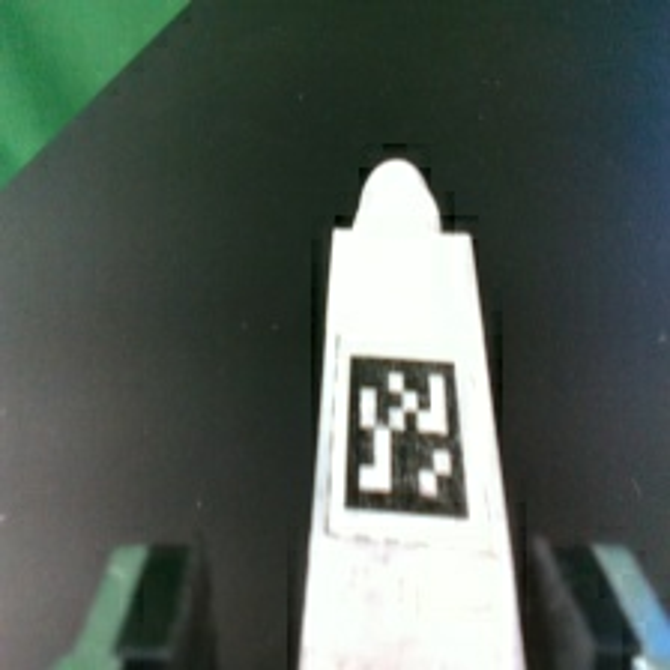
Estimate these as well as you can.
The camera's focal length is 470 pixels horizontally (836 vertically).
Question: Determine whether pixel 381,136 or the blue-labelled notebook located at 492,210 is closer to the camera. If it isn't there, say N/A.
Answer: N/A

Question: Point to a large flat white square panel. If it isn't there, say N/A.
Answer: N/A

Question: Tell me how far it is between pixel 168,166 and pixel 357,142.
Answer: The 3D distance between pixel 168,166 and pixel 357,142 comes to 72 millimetres.

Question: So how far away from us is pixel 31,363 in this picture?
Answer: Pixel 31,363 sits 135 millimetres from the camera.

